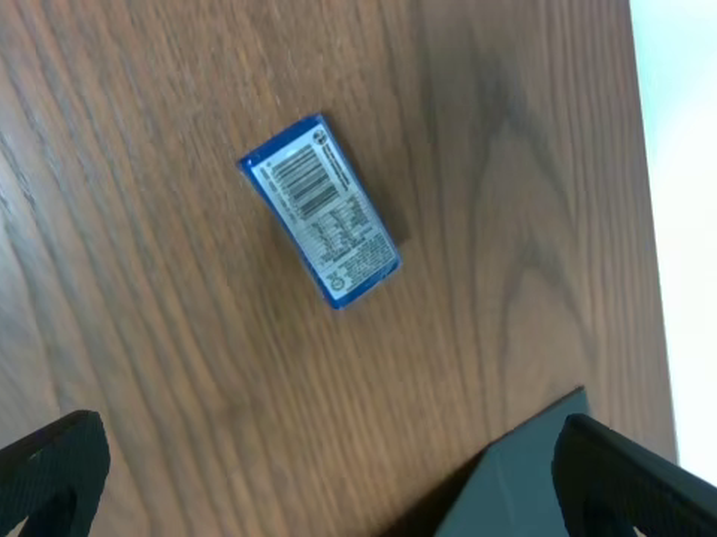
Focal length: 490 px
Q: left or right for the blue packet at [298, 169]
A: Left.
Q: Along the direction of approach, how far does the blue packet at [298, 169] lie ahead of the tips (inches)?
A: 4.9 in.
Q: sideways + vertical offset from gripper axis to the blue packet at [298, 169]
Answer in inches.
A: Left: 0.4 in; up: 0.9 in.
